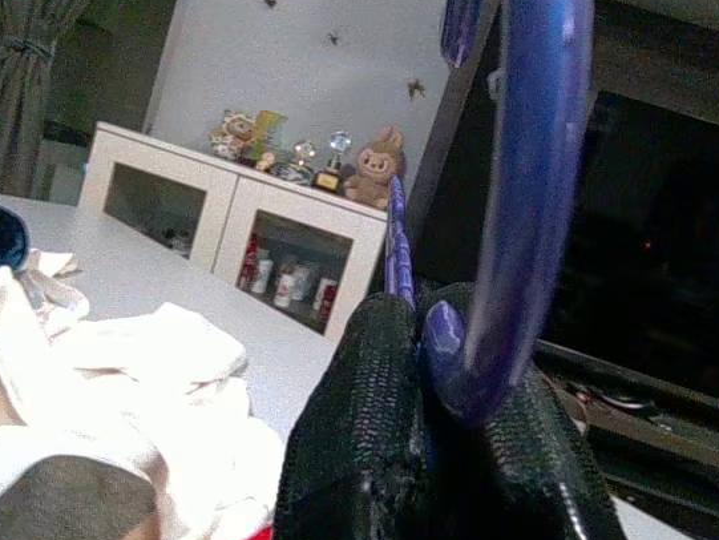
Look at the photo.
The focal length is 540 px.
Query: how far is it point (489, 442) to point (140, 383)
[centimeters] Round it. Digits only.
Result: 41
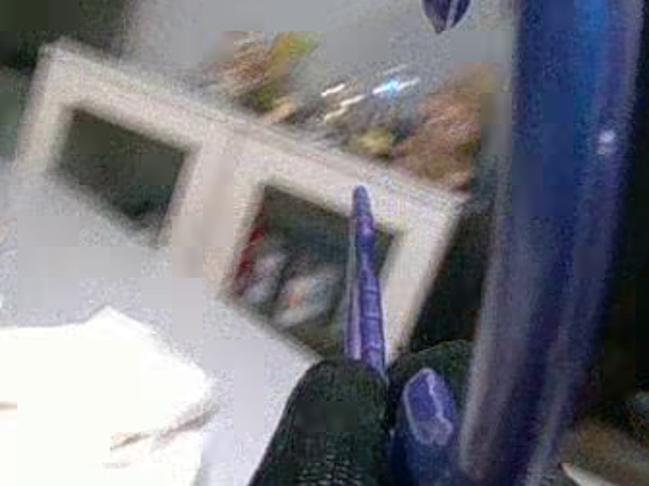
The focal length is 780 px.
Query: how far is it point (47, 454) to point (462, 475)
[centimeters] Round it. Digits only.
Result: 36
